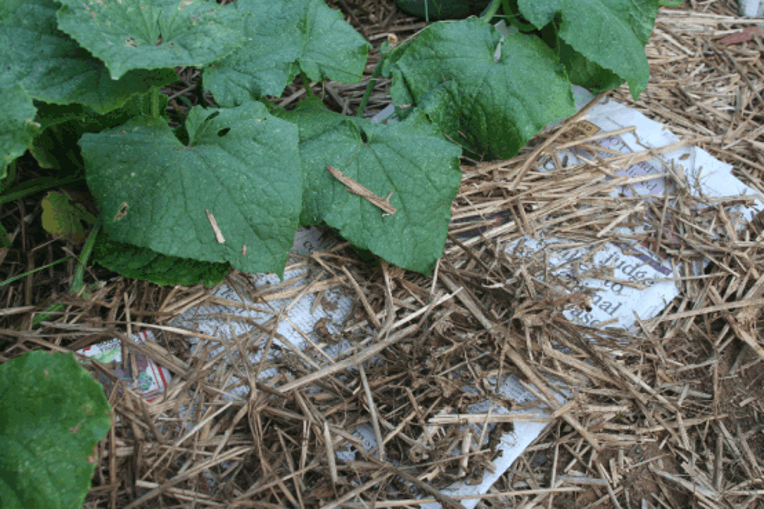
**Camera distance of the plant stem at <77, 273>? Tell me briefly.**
Depth: 20.4 inches.

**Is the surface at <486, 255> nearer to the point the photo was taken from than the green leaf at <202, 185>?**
No

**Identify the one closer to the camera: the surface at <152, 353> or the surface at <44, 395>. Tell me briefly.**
The surface at <44, 395> is nearer.

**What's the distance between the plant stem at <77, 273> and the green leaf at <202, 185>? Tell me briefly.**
Best guess: 4.3 inches.

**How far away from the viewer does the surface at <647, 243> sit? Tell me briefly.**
Maybe 24.1 inches.

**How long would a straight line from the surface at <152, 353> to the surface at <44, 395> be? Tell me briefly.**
I get 3.5 inches.

